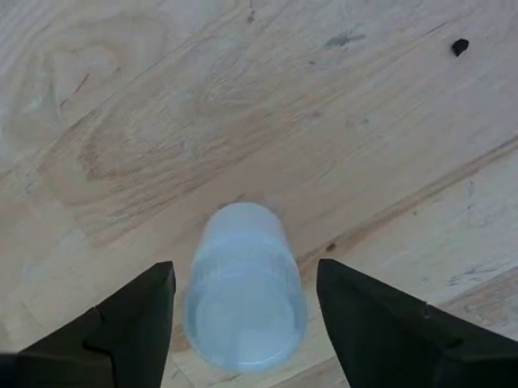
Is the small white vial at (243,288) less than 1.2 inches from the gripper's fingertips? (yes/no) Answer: Yes.
